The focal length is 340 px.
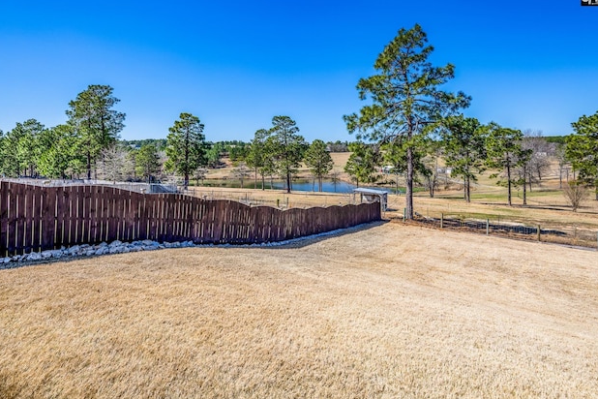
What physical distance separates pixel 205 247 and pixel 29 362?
6.65m

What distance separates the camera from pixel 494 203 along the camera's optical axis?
43950 mm

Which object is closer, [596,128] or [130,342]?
[130,342]

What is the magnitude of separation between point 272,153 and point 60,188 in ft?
151

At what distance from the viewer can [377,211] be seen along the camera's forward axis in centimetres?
2360

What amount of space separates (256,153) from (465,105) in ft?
141

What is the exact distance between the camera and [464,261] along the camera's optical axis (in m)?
12.7

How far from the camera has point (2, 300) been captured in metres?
4.88

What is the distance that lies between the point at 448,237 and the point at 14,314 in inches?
684

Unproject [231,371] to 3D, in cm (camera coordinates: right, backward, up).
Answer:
(-73, -370, -186)

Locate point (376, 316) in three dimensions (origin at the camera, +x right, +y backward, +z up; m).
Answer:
(1.26, -5.50, -1.89)

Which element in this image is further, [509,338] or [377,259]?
[377,259]

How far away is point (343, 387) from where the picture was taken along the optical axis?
11.7ft

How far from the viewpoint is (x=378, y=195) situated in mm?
30378

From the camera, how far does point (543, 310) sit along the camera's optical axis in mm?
7907

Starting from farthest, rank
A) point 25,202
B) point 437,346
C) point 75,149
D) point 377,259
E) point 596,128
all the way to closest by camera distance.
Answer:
1. point 75,149
2. point 596,128
3. point 377,259
4. point 25,202
5. point 437,346

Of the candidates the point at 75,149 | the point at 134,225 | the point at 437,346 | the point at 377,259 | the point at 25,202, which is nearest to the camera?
the point at 437,346

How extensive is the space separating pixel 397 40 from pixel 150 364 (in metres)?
22.6

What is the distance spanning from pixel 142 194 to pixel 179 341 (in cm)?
679

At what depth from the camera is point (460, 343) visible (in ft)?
15.5

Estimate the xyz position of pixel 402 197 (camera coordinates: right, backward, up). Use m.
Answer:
(14.80, -48.63, 0.34)

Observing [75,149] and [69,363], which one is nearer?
[69,363]

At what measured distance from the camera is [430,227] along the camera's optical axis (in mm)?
20918
